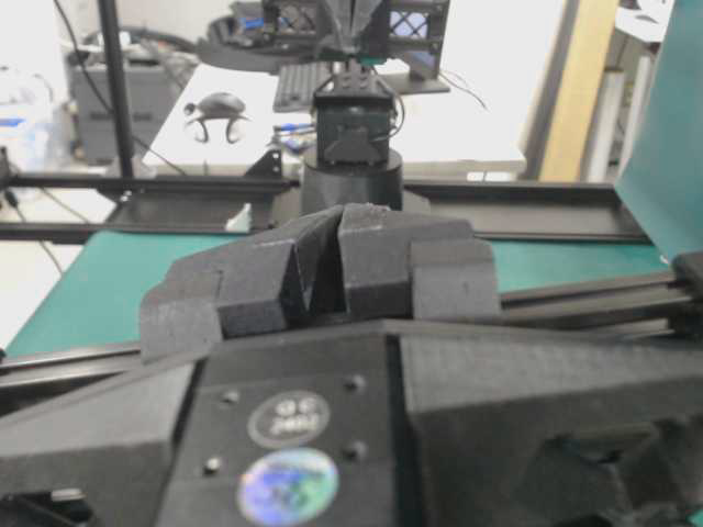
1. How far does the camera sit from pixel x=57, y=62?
roughly 105.3 in
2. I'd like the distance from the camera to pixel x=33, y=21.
roughly 99.2 in
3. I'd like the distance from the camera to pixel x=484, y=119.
roughly 55.5 in
